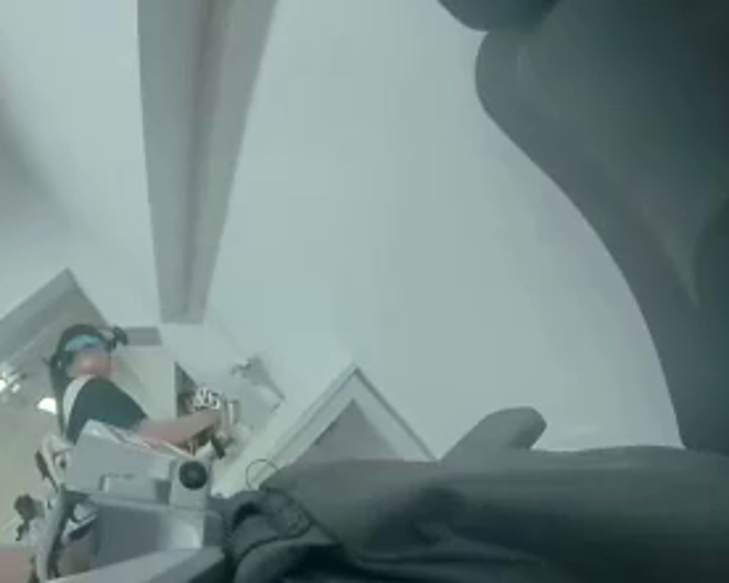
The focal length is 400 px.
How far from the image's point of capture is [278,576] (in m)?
0.081

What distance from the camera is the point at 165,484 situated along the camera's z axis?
0.201m

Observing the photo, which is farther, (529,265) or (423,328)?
(423,328)

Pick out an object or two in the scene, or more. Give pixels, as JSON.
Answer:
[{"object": "bag", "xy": [587, 513]}]

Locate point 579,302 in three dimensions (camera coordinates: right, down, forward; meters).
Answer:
(0.331, 0.008, 0.619)

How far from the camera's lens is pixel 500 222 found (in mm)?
646

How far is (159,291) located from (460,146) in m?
1.421

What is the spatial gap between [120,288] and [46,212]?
0.769 metres

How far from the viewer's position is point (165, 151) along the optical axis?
3.072 ft

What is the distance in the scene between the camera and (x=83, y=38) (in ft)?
2.333

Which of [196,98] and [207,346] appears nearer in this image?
[196,98]

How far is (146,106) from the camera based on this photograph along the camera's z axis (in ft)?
2.490

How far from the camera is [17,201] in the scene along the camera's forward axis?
1.958 metres

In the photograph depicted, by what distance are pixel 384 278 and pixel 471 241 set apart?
0.246m

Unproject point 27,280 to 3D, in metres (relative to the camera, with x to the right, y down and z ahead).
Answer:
(-1.934, -0.142, 1.817)

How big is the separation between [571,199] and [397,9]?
1.115ft

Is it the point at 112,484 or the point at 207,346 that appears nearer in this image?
the point at 112,484

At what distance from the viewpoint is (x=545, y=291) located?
656 millimetres
